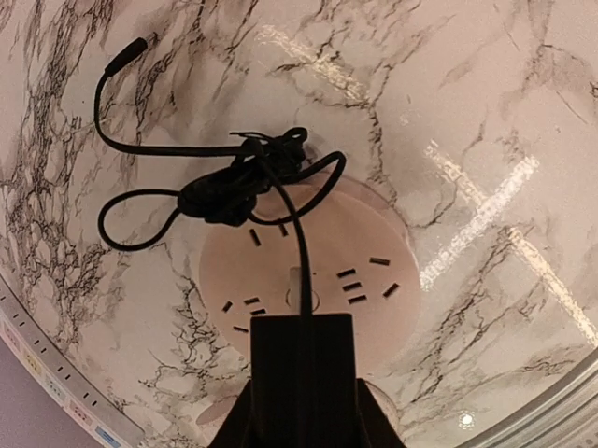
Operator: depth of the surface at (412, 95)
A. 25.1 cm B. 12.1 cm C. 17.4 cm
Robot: B
